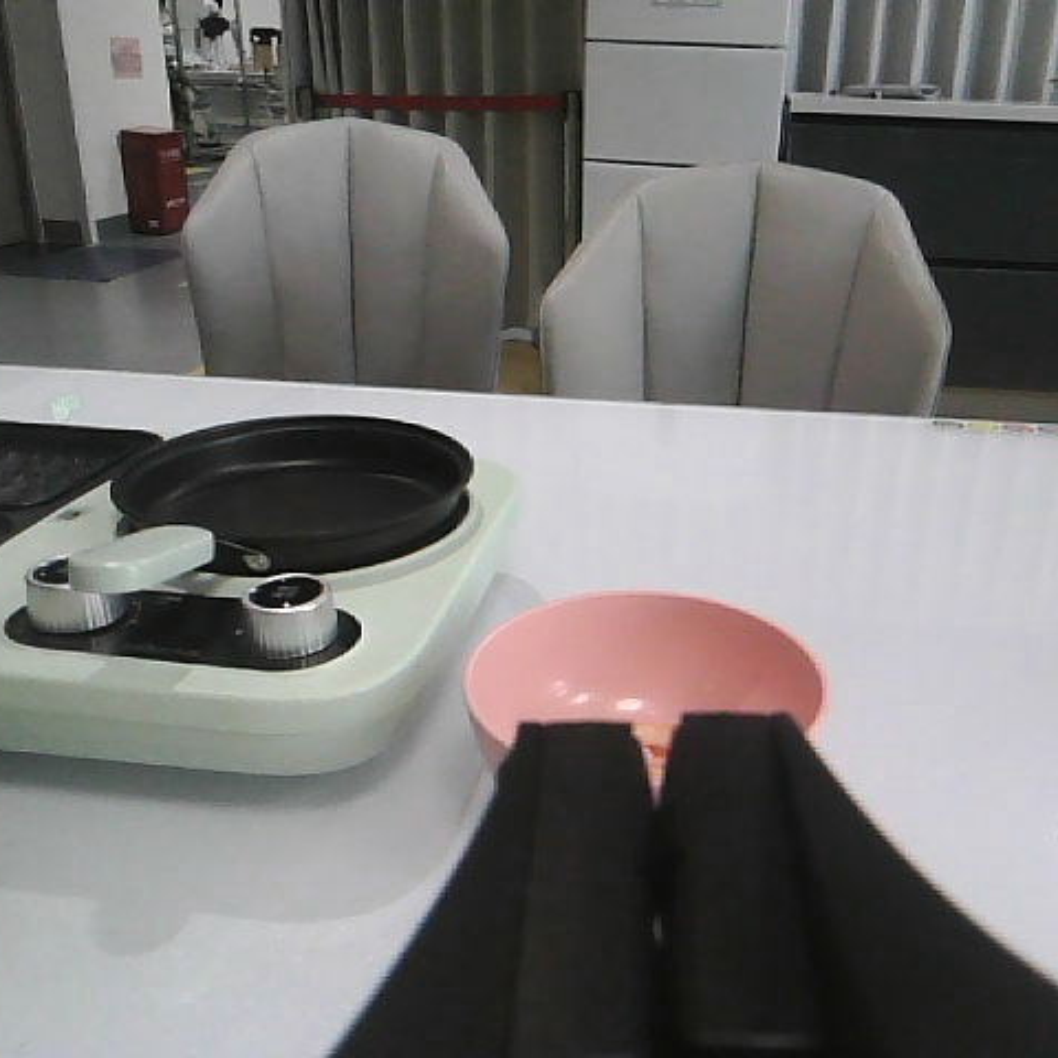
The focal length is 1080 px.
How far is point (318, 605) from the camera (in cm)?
39.5
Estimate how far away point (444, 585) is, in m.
0.454
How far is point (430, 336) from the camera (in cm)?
176.5
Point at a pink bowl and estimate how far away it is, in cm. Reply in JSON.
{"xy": [644, 660], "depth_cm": 44.1}
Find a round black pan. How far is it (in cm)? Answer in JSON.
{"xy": [325, 494], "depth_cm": 55.0}
